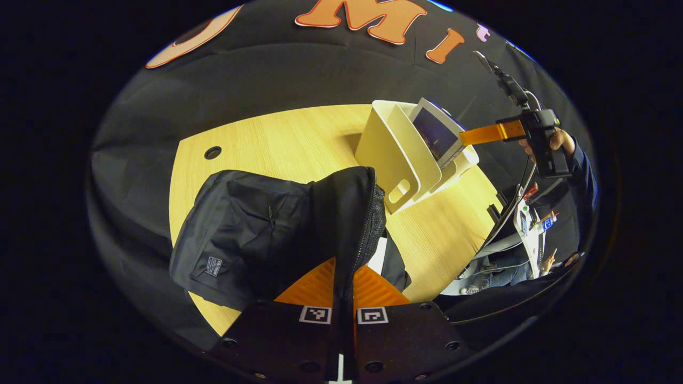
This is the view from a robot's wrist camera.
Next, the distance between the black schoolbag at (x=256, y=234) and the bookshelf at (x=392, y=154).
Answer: about 33 centimeters
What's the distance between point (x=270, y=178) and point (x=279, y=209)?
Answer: about 8 centimeters
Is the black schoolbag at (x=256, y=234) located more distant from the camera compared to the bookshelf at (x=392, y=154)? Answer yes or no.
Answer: no
